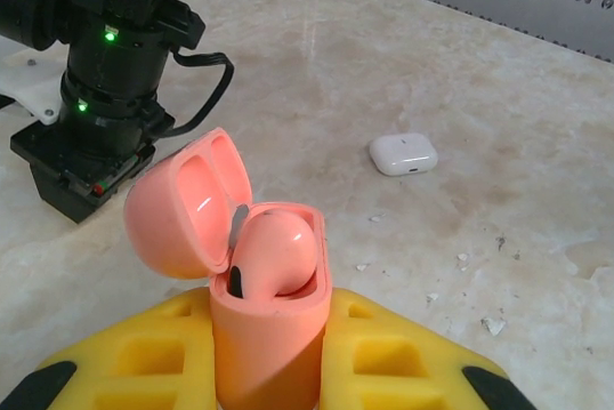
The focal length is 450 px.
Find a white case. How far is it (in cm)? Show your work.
Position in the image: (404, 153)
Edges: (370, 158), (435, 150)
Apparent size = sqrt((435 - 370)^2 + (158 - 150)^2) = 65 px
Real size: about 6.0 cm
Depth = focal length * real size / apparent size = 450 * 6.0 / 65 = 41.5 cm
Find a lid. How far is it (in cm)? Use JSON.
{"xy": [187, 216], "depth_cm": 6.9}
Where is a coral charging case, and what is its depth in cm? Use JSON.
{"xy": [263, 360], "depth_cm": 7.0}
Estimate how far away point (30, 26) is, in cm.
23.8
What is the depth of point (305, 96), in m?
0.513
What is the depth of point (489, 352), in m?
0.295
